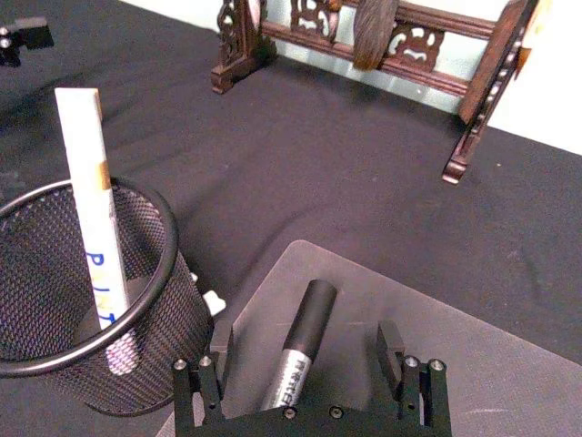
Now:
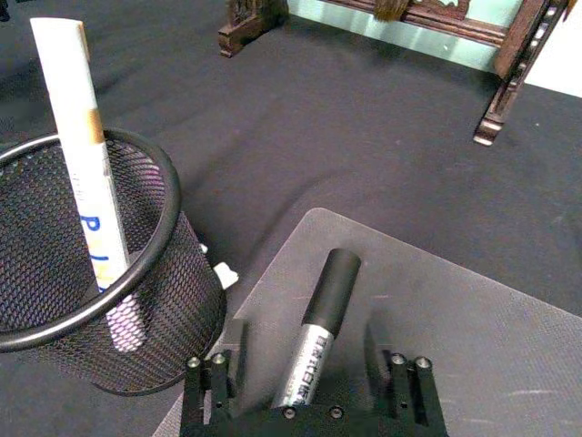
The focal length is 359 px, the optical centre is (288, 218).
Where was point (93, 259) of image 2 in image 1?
[95, 290]
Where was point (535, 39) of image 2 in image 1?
[491, 95]
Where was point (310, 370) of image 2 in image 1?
[289, 392]
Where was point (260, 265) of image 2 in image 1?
[246, 293]
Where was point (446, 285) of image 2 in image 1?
[414, 313]
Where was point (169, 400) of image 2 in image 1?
[161, 419]
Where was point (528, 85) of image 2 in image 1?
[491, 128]
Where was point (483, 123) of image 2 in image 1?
[450, 164]
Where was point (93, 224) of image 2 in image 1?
[97, 260]
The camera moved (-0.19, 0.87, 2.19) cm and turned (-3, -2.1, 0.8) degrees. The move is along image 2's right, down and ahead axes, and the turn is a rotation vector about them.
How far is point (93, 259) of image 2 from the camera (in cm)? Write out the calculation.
In image 1: (95, 290)
Lens distortion: small
Corrected for the turn = (95, 290) rotated by (3, 2.1, -0.8) degrees = (114, 272)
Parallax in x = 114 - 93 = 21 px
Pixels from centre = 114 - 288 = -174 px
Depth = (focal length * move right - pixels from centre * move ahead) / parallax = (359 * (-0.19) - (-174) * 2.19) / 21 = (-68.21 - (-381.06)) / 21 = 312.85 / 21 = 14.9 cm
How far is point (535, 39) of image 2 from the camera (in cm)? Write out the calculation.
In image 1: (491, 95)
Lens distortion: small
Corrected for the turn = (491, 95) rotated by (3, 2.1, -0.8) degrees = (511, 68)
Parallax in y = 68 - 39 = 29 px
Pixels from centre = 68 - 218 = -150 px
Depth = (focal length * move down - pixels from centre * move ahead) / parallax = (359 * 0.87 - (-150) * 2.19) / 29 = (312.33 - (-328.5)) / 29 = 640.83 / 29 = 22.1 cm
